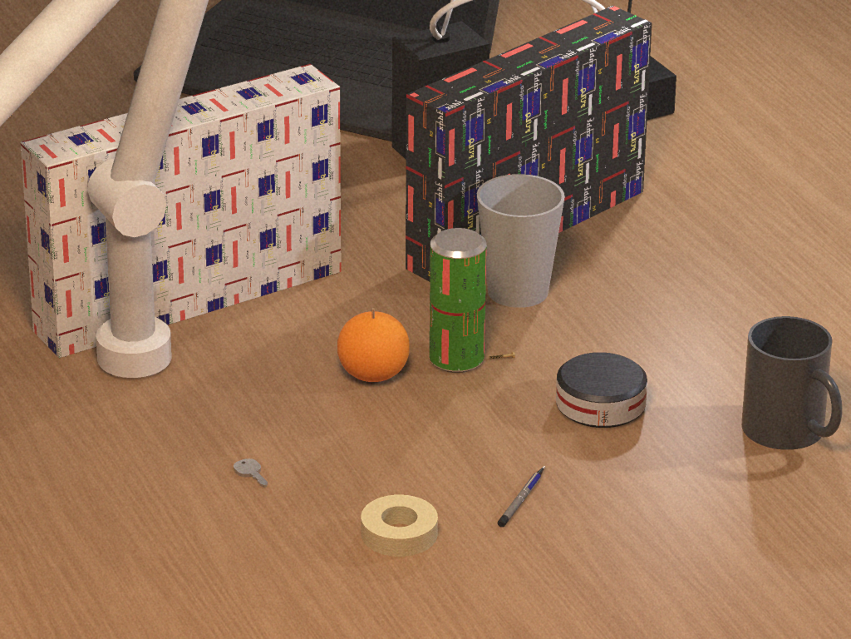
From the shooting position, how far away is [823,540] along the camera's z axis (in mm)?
2722

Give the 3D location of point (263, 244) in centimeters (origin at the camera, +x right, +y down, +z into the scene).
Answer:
(-16.0, -7.4, 304.0)

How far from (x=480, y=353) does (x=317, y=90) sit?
0.992 feet

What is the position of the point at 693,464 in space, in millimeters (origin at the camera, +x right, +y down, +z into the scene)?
(246, 133, 2822)

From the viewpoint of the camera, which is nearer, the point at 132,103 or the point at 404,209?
the point at 132,103

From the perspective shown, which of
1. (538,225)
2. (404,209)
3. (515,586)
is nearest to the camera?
(515,586)

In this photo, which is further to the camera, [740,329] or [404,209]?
[404,209]

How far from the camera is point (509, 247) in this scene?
3.013 meters

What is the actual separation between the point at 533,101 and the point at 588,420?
1.224 ft

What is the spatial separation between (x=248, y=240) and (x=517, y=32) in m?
0.671

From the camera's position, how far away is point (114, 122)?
2933 mm

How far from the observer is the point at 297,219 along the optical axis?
3.050m

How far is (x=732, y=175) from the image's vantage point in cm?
329.1

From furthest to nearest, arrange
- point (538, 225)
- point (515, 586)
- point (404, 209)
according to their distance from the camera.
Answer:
point (404, 209) > point (538, 225) > point (515, 586)

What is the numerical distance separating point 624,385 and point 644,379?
0.023 meters

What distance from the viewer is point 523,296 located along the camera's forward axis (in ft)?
10.001

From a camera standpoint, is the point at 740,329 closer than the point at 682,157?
Yes

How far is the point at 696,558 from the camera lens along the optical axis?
2.697m

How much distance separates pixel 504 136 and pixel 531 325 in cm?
19.2

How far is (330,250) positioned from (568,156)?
265 mm

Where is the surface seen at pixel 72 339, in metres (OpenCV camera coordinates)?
(-0.340, 0.020, 2.967)

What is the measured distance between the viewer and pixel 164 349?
2937mm

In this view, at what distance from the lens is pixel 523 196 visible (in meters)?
3.068
